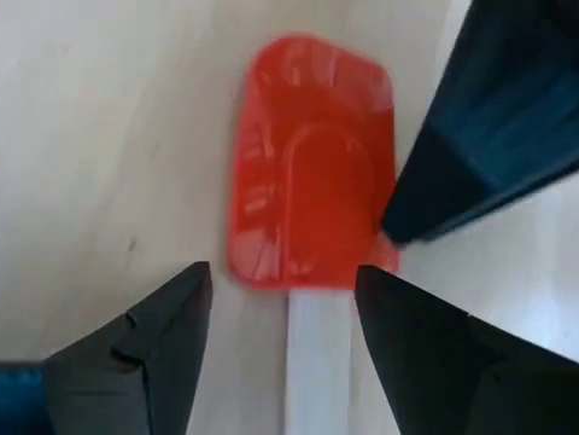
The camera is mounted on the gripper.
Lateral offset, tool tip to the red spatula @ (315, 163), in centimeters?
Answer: Lining my fingers up with the red spatula @ (315, 163) takes a sideways move of 1.1cm to the right.
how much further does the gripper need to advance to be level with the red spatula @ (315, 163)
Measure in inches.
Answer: Along the gripper's pointing direction, the red spatula @ (315, 163) lies ahead of the fingertips by 1.3in.
